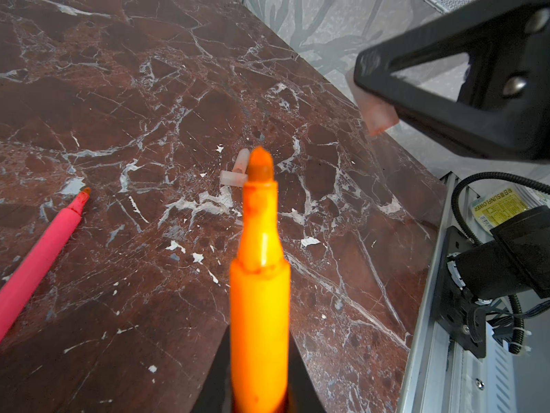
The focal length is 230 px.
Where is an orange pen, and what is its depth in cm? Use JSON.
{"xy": [260, 270], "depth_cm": 5.6}
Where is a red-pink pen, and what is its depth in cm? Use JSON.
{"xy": [51, 243], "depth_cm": 16.7}
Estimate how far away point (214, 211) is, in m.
0.248
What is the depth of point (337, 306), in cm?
24.5
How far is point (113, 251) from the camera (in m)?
0.190
